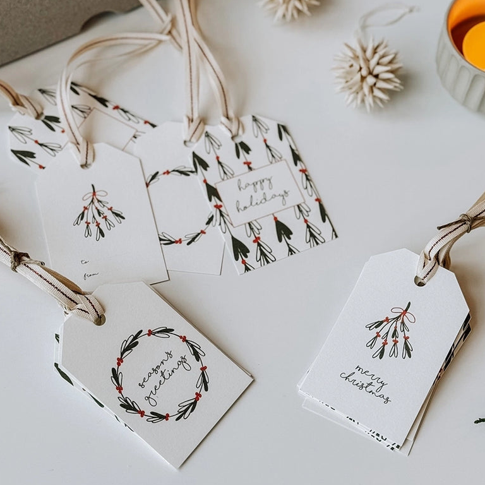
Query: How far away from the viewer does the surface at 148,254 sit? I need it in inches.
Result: 22 in
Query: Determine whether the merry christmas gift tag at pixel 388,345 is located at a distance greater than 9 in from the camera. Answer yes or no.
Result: yes
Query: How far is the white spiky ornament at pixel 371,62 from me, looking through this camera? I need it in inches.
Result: 23 in
